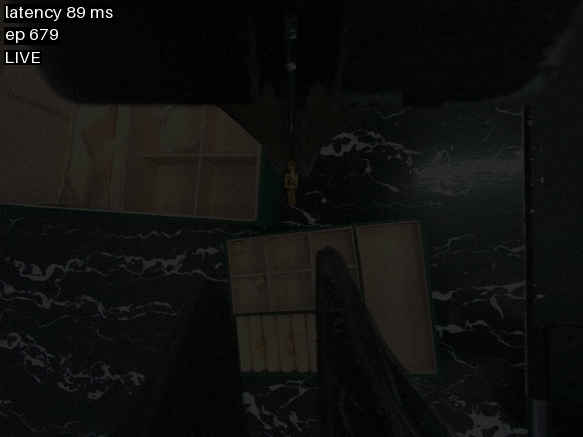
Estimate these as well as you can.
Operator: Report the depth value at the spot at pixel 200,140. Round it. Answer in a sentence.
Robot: It's 0.40 m away.
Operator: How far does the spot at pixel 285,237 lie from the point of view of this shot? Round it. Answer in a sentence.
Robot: It's about 0.40 m away.
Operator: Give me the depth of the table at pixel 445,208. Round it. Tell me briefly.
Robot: Somewhere near 0.36 m.
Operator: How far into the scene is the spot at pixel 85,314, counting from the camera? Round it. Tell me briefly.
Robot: Roughly 0.49 m from the viewpoint.
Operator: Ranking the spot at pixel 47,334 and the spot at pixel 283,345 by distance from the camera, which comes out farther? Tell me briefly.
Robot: The spot at pixel 47,334.
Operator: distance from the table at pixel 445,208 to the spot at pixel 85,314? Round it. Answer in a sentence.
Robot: That's roughly 0.48 m.
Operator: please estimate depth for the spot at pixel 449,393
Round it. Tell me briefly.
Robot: 0.35 m.
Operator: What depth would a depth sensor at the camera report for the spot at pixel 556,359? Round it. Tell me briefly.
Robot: About 0.32 m from the camera.
